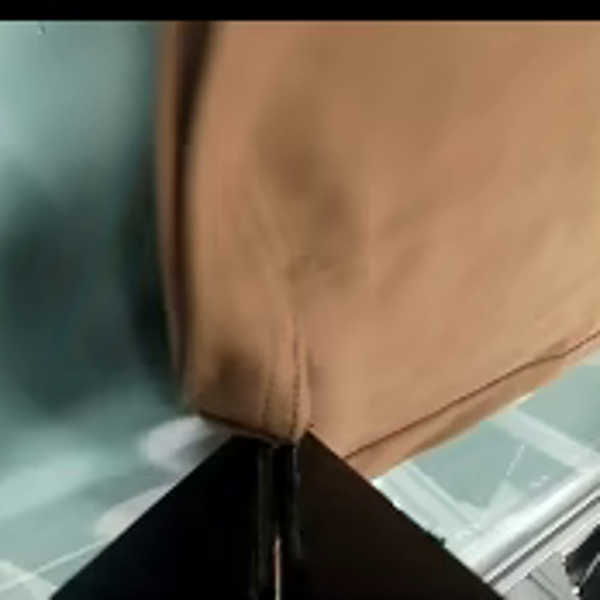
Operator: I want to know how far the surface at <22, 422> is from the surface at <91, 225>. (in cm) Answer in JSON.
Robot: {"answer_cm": 3.6}
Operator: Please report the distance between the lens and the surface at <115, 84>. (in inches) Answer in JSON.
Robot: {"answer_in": 4.3}
